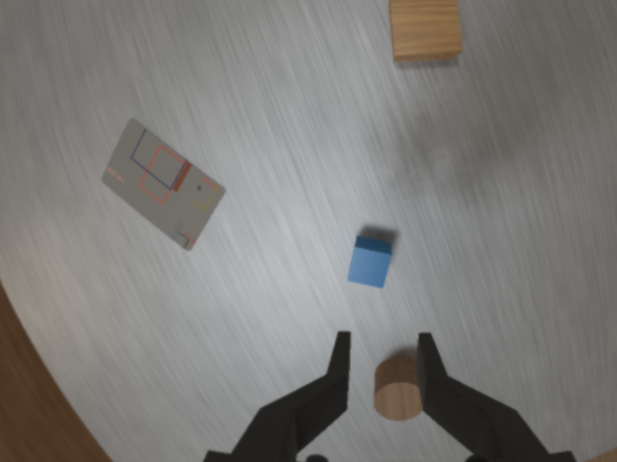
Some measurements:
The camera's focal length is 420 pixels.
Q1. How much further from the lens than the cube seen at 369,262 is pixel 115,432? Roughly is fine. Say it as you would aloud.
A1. twelve centimetres

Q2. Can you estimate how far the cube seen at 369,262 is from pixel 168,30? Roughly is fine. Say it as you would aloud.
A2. twenty centimetres

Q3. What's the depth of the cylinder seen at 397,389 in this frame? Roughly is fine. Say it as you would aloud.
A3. twenty-five centimetres

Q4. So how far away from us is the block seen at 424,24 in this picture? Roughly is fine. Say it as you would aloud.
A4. nineteen centimetres

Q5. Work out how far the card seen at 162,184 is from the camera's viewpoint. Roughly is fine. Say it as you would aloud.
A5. twenty-seven centimetres

